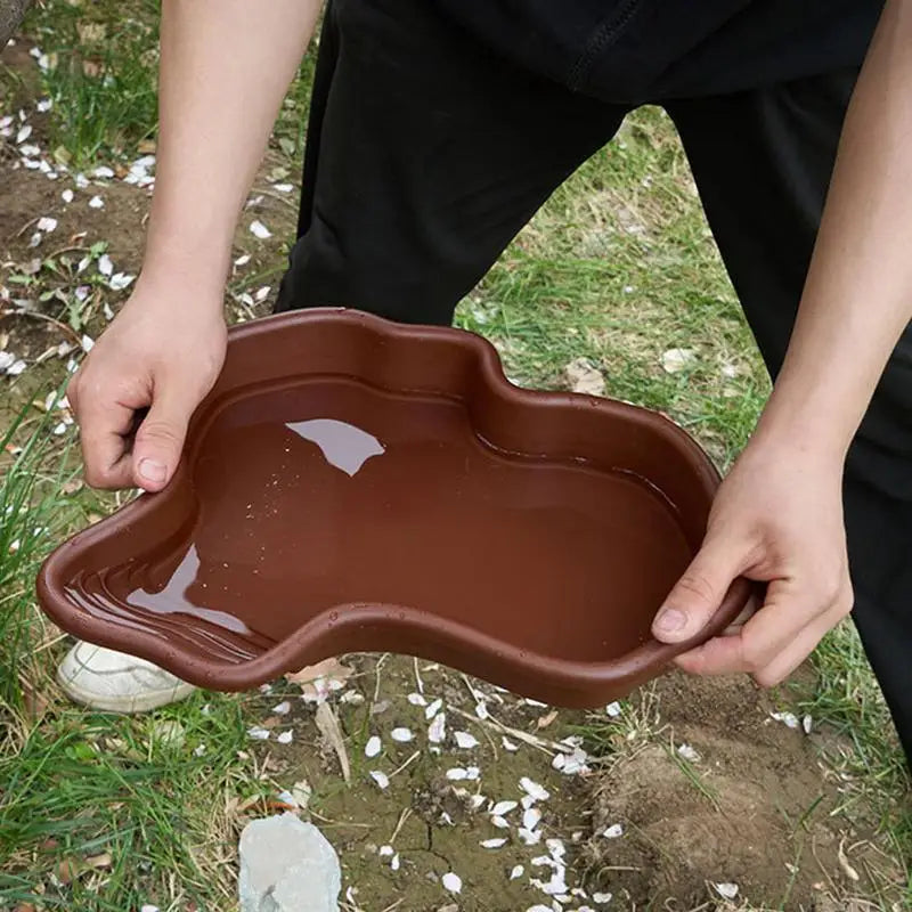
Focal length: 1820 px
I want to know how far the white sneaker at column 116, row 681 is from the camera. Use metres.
1.390 metres.
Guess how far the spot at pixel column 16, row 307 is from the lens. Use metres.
1.723 metres.
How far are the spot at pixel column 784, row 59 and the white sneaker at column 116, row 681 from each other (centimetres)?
67.4 centimetres.
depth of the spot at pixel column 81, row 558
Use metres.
1.054 metres.
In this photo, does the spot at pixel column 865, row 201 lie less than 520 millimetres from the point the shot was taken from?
No.
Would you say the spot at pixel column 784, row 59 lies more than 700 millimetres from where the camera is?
Yes.
